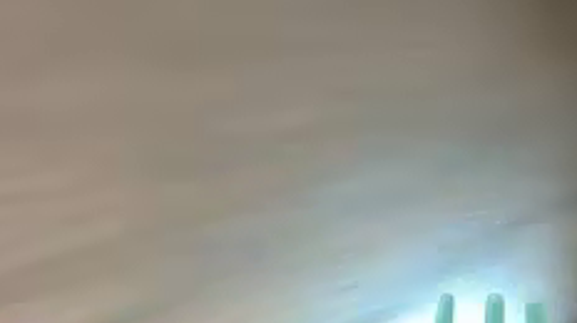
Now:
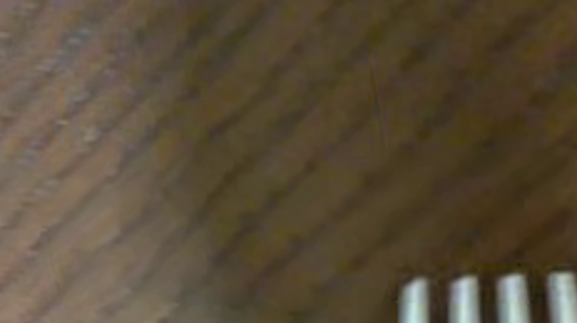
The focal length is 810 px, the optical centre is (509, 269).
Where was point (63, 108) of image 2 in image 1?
out of view
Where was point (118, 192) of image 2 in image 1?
out of view
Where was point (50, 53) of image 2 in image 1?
out of view
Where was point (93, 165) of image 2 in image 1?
out of view
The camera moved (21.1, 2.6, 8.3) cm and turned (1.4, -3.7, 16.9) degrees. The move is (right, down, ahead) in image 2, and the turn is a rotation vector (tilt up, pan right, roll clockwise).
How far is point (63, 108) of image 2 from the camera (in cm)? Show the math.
Match in image 1: out of view, so can't triangulate
Estimated depth: about 8.2 cm
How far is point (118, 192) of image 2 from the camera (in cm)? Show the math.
Match in image 1: out of view, so can't triangulate
Estimated depth: about 8.5 cm
